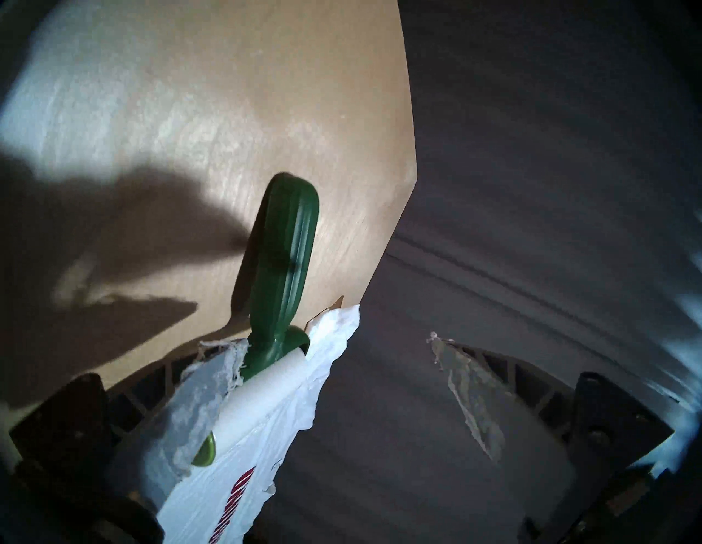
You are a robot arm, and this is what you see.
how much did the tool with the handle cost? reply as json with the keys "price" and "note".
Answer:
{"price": null, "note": "can't tell the price from the photo"}
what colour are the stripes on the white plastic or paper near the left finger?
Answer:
the stripes are red.
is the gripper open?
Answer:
yes, it's open
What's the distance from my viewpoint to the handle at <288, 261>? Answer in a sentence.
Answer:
The handle at <288, 261> sits 14.1 cm from the camera.
